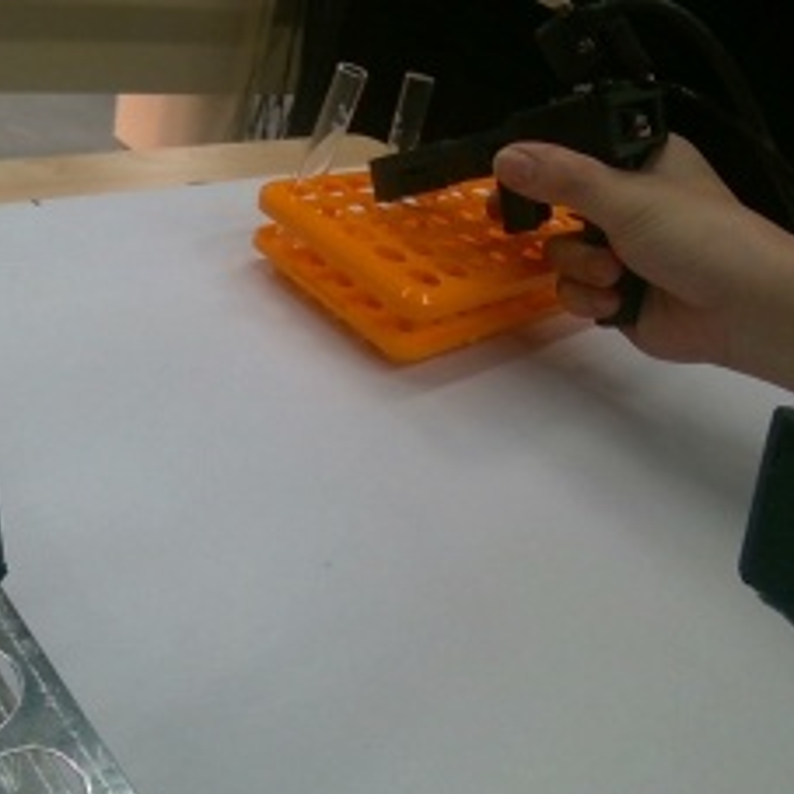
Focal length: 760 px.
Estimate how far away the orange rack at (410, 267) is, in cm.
40.3
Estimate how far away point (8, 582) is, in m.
0.234
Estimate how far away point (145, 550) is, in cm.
25.7
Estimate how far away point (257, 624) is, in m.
0.245
